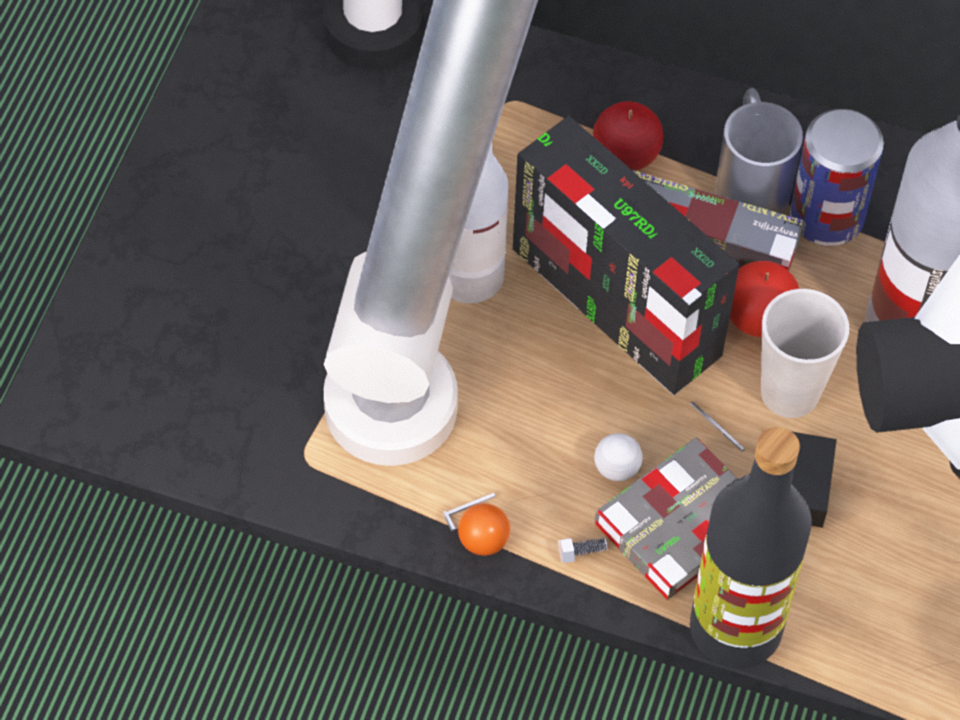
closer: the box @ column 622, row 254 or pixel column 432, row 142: pixel column 432, row 142
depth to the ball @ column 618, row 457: 2.2m
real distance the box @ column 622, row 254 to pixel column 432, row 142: 0.4m
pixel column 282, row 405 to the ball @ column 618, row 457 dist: 0.3m
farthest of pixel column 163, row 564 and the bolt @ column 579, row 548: pixel column 163, row 564
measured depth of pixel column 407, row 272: 2.0m
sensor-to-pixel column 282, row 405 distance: 2.3m
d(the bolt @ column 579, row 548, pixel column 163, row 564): 0.9m
